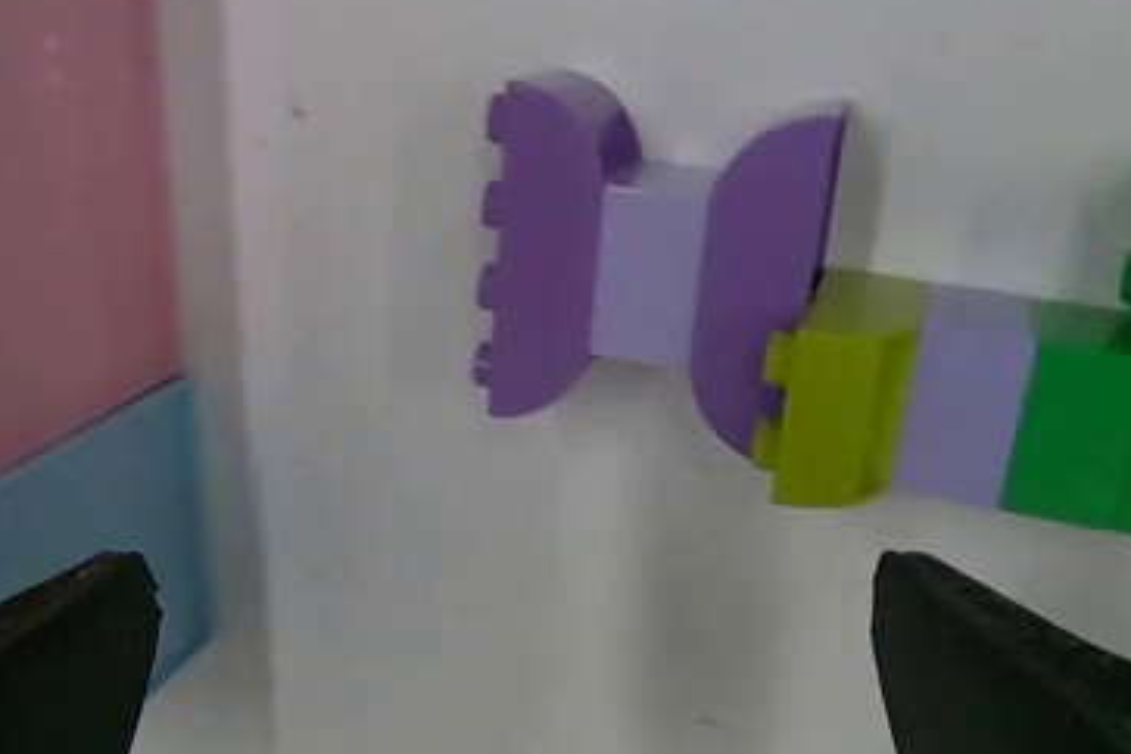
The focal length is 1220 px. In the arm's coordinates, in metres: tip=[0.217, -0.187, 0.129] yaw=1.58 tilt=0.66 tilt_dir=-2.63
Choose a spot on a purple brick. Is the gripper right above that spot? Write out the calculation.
Purple brick: at (973, 353)
Spot straight below the gripper: (677, 399)
Error right in the picture ≈ 0.050 m
Error up in the picture ≈ 0.012 m
Picture right, in the arm's axes = (cos(yaw), sin(yaw)) = (cos(1.58), sin(1.58)) = (-0.009, 1.000)
Picture up, in the arm's axes = (-sin(yaw), cos(yaw)) = (-1.000, -0.009)
Move = error right · picture right + error up · picture up = 0.050 · (-0.009, 1.000) + 0.012 · (-1.000, -0.009) = (-0.012, 0.050) m
Target = tip + move = (0.217, -0.187) + (-0.012, 0.050) = (0.205, -0.137) m
Length of the move = √((-0.012)² + 0.050²) = 0.051 m
Lined up (within 0.02 m)? 0.051 ≥ 0.02, so no
